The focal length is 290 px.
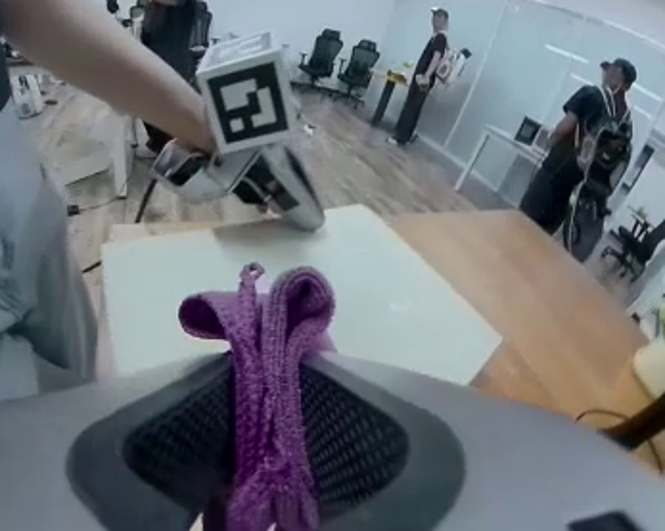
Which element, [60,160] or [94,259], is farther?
[60,160]

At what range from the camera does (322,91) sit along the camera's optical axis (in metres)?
4.321

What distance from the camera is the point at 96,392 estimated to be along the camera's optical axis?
6.1 centimetres

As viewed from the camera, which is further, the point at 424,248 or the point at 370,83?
the point at 370,83

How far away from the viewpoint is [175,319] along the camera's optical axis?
185 millimetres

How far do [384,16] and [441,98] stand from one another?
1.893 m

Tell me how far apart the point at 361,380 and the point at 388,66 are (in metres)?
5.374

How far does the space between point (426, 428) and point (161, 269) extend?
0.215 m

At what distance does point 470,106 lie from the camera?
345.1cm

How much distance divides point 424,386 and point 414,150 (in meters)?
4.050

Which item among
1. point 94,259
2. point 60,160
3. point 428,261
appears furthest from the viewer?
point 60,160

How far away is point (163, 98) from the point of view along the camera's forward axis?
202 millimetres

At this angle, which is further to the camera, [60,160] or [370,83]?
[370,83]

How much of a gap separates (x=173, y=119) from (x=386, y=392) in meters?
0.267

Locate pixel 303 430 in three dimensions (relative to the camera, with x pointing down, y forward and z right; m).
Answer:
(0.059, 0.098, -0.008)

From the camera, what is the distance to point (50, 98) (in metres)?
1.776

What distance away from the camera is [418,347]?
252 mm

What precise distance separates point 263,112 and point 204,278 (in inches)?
5.51

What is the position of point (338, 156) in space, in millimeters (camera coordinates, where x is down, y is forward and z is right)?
(-1036, 2650, 79)

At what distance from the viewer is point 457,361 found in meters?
0.256

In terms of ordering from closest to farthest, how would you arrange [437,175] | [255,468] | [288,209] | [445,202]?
[255,468] → [288,209] → [445,202] → [437,175]

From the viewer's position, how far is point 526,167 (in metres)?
2.982

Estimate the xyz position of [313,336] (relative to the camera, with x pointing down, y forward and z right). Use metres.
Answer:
(0.027, 0.110, -0.007)
